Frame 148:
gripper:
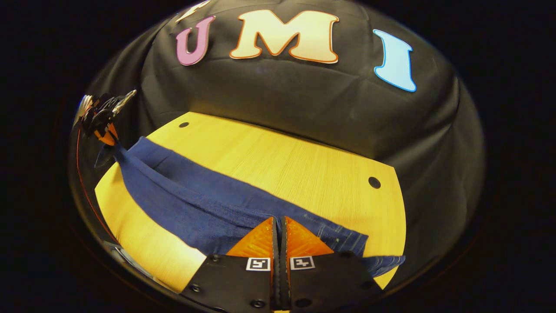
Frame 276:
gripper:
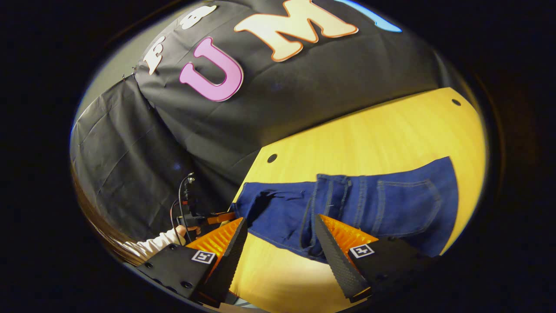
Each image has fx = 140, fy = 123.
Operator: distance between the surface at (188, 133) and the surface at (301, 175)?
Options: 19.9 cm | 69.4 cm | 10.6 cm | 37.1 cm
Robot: 69.4 cm
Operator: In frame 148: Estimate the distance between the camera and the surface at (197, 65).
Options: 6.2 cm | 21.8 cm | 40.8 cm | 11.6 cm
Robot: 40.8 cm
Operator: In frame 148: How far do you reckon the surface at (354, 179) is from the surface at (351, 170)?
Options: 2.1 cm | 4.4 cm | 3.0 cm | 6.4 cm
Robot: 4.4 cm
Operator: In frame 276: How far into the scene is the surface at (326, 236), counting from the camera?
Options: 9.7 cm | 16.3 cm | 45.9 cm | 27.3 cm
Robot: 9.7 cm
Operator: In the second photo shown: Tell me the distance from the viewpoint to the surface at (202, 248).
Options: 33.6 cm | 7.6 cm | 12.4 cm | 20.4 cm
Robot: 7.6 cm
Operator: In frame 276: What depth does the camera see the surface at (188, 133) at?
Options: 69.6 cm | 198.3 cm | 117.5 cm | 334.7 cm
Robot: 69.6 cm
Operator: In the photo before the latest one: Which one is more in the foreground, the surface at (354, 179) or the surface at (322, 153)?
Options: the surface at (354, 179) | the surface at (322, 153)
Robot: the surface at (354, 179)
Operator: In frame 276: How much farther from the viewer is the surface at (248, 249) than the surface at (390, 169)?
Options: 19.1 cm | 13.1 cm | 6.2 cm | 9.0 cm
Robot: 9.0 cm
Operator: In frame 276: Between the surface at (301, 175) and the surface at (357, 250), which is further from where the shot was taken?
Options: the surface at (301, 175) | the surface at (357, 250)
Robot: the surface at (301, 175)
